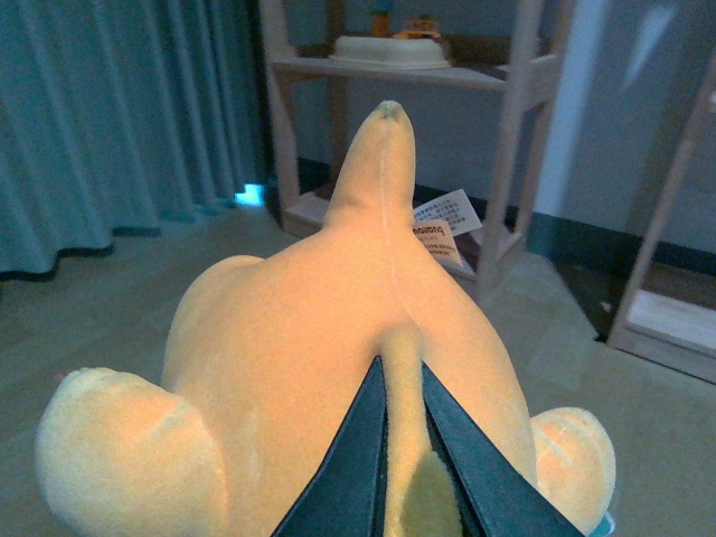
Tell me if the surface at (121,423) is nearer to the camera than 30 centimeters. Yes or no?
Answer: Yes
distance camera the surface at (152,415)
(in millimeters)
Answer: About 120 millimeters
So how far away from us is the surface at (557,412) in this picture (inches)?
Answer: About 6.5 inches
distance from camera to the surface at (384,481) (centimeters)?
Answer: About 7.2 centimeters
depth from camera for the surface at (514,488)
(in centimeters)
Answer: About 6.4 centimeters
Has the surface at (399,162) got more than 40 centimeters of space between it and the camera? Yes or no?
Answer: No
